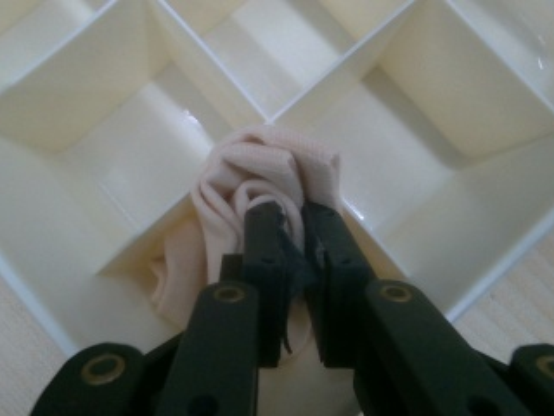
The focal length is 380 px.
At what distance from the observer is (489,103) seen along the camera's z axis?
0.129m

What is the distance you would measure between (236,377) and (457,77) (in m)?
0.125

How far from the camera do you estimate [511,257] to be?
0.254 ft

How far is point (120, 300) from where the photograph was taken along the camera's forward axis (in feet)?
0.394

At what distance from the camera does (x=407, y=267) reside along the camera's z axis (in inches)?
6.05

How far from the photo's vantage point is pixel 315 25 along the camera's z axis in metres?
0.160

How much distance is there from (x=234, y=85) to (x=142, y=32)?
0.045 metres

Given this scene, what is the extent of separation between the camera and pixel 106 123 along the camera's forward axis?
150 mm

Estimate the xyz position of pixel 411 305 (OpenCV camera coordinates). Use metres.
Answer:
(0.023, 0.017, 0.066)

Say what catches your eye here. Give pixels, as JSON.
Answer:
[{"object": "pale pink cloth", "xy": [251, 177]}]

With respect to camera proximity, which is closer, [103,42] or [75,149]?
[103,42]

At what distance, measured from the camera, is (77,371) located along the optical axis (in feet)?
0.174

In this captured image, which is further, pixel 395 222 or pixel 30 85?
pixel 395 222

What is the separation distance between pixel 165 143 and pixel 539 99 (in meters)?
0.128

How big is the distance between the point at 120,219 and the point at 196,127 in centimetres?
4.8

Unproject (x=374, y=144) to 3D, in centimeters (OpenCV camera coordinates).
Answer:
(4.0, -2.6, 15.7)

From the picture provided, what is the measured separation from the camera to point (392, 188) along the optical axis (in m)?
0.156

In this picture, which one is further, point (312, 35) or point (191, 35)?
point (312, 35)
